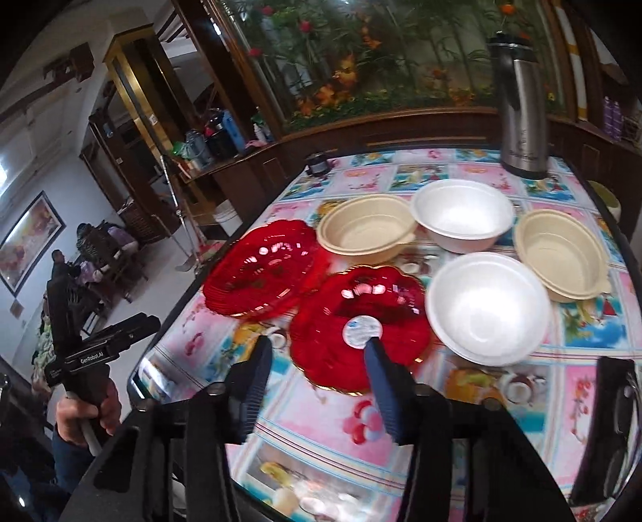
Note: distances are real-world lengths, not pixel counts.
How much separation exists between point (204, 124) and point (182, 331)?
208.3 cm

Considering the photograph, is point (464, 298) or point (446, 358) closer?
point (446, 358)

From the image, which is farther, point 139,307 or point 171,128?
point 139,307

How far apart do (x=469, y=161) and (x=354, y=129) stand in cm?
93.0

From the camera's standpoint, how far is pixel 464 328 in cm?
23.0

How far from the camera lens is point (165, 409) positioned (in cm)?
6.5

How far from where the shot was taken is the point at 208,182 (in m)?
1.974

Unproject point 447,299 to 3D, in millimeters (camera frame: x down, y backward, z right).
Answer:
(24, -237, 140)

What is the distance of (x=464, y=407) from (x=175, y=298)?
2403 millimetres

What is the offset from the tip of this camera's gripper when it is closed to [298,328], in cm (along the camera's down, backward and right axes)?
(2.5, -16.5, -2.4)

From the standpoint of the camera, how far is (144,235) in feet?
11.050

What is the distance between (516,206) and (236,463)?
0.551 meters

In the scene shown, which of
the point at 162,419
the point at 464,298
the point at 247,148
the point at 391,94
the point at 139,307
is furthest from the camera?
the point at 139,307

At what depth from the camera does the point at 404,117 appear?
3.317 ft

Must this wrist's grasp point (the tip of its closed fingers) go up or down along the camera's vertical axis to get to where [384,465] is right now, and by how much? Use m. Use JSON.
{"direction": "down", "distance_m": 0.130}

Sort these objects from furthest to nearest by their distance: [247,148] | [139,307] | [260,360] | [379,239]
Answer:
[139,307] > [247,148] > [379,239] > [260,360]

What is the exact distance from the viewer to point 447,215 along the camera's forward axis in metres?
0.340

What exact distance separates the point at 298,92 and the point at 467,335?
1.577 metres

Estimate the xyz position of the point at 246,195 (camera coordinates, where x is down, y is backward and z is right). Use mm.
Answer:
(-606, -1713, -521)

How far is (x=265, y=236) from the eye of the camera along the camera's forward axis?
434 millimetres

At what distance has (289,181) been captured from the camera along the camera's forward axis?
0.702 meters

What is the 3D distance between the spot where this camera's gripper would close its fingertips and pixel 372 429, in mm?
136

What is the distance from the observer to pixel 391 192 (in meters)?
0.463

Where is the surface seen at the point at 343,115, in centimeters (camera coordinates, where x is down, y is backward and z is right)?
(-92.2, -117.8, 15.1)

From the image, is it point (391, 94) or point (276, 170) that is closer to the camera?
point (391, 94)

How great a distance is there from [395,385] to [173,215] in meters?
4.000

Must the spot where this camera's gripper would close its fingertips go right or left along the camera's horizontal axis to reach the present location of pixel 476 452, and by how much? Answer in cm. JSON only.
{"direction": "right", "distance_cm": 4.6}
